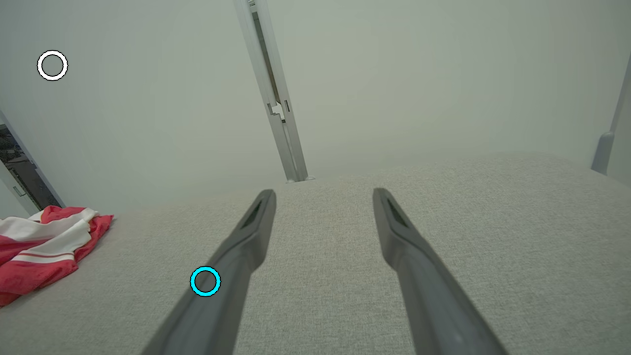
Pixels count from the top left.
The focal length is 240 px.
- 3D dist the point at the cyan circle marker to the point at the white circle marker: 1136mm
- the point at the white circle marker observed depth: 741mm
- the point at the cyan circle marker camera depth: 67mm
